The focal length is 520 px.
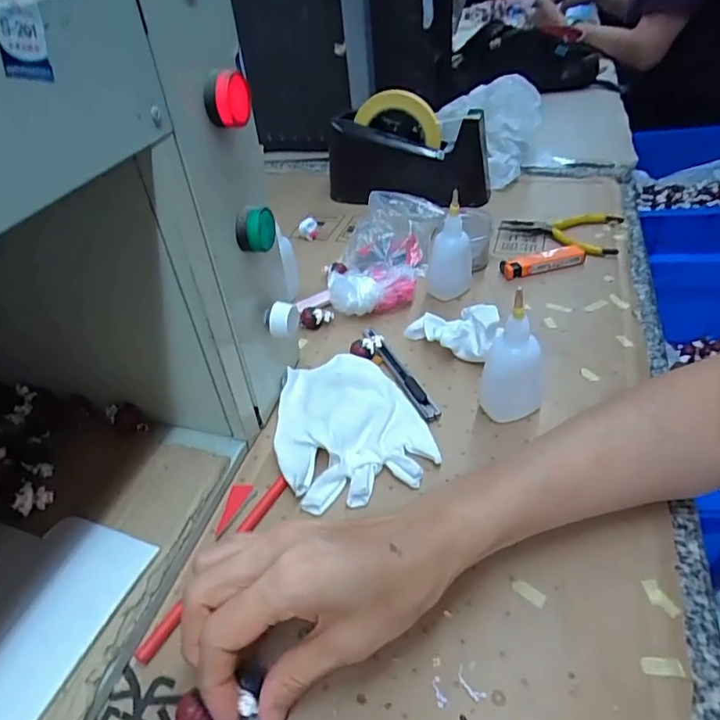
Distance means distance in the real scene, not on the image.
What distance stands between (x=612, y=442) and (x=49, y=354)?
38.1 centimetres

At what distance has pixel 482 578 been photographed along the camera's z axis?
290 millimetres

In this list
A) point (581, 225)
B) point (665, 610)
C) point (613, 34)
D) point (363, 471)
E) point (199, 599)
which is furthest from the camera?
point (613, 34)

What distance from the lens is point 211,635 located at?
0.222m

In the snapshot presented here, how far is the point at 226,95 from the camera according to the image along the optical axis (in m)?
0.271

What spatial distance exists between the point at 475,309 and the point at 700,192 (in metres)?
0.928

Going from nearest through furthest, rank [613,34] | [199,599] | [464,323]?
1. [199,599]
2. [464,323]
3. [613,34]

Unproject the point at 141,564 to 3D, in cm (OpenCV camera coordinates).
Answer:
(-12.3, 11.5, 29.4)

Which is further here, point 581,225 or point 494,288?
point 581,225

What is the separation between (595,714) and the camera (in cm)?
24.1

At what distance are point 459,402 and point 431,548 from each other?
0.539 feet

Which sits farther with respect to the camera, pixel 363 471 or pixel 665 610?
pixel 363 471

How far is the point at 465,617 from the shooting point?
0.277 meters

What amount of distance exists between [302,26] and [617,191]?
1.652ft

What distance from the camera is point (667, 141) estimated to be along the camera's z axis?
3.759ft

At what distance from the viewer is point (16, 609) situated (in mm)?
276

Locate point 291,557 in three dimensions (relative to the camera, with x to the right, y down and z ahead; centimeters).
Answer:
(-3.0, 8.5, 22.8)

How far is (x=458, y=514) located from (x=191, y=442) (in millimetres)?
209

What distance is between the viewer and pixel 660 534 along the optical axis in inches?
12.31

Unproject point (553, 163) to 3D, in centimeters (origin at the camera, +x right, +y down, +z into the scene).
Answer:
(26.6, -27.1, 72.2)

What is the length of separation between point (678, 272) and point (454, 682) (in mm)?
682

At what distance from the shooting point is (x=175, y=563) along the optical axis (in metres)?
0.301

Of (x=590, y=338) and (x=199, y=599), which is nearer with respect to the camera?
(x=199, y=599)
